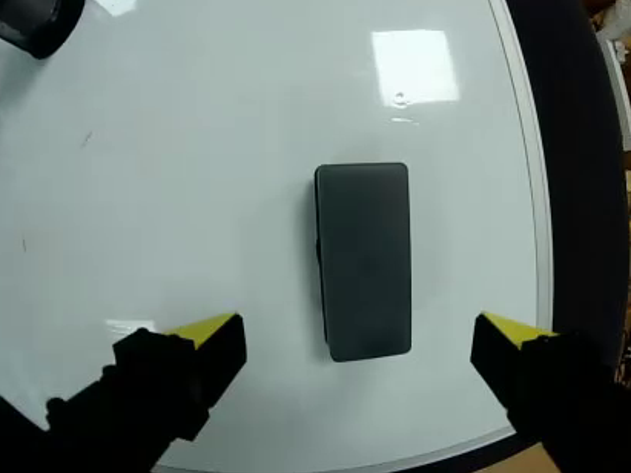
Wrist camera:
Measured across, the eraser comes to 46mm.
Measured in 3D, the distance from the eraser at pixel (x=363, y=260) to the dark border strip at pixel (x=541, y=95) is 195mm.
In this photo, of the dark border strip and the eraser, the one closer to the camera is the eraser.
